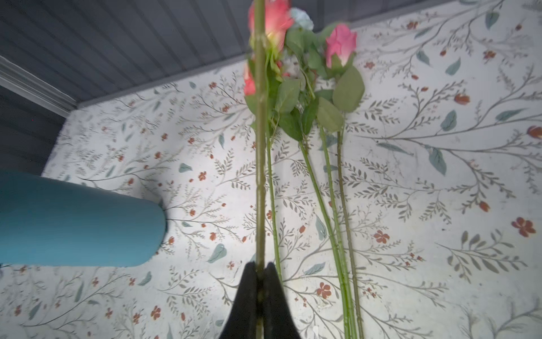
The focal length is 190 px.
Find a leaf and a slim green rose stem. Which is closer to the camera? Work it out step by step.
Leaf: at (448, 124), depth ≈ 24.3 cm
Slim green rose stem: at (343, 281), depth ≈ 22.0 cm
Depths: 22.0 < 24.3
Closer: slim green rose stem
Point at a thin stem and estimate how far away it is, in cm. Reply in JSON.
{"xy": [351, 315], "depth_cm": 20.6}
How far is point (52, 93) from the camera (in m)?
0.56
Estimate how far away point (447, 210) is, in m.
0.21
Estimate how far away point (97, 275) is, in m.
0.34
